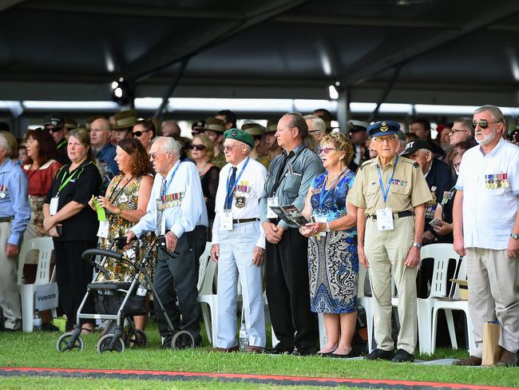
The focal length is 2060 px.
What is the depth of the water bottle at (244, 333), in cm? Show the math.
Endpoints: (242, 320), (243, 349)
Real span ~ 23.4 cm
Span in the image = sqrt((243 - 242)**2 + (349 - 320)**2) = 29 px
Distance from the camera = focal length * real span / span in the image = 2060 * 23.4 / 29 = 1662.2 cm
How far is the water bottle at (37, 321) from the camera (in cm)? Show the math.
Endpoints: (38, 312), (36, 331)
Real span ~ 19.5 cm
Span in the image = sqrt((38 - 36)**2 + (331 - 312)**2) = 19 px
Distance from the camera = focal length * real span / span in the image = 2060 * 19.5 / 19 = 2114.2 cm
